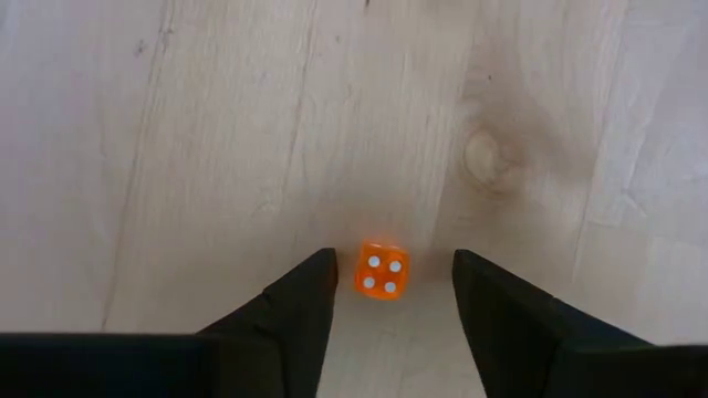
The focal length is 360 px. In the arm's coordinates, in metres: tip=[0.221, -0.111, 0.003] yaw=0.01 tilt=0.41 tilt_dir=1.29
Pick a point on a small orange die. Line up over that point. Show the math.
Small orange die: at (382, 270)
Spot straight below the gripper: (389, 264)
Offset right in the image ≈ -0.002 m
Offset up in the image ≈ -0.002 m
Image right, in the arm's axes = (cos(yaw), sin(yaw)) = (cos(0.01), sin(0.01)) = (1.000, 0.010)
Image up, in the arm's axes = (-sin(yaw), cos(yaw)) = (-0.010, 1.000)
Move = offset right × image right + offset up × image up = -0.002 × (1.000, 0.010) + (-0.002) × (-0.010, 1.000) = (-0.002, -0.002) m
New position = tip + move = (0.221, -0.111) + (-0.002, -0.002) = (0.219, -0.113) m
Length of the move = √((-0.002)² + (-0.002)²) = 0.003 m
Lined up already (within 0.02 m)? 0.003 < 0.02, so yes
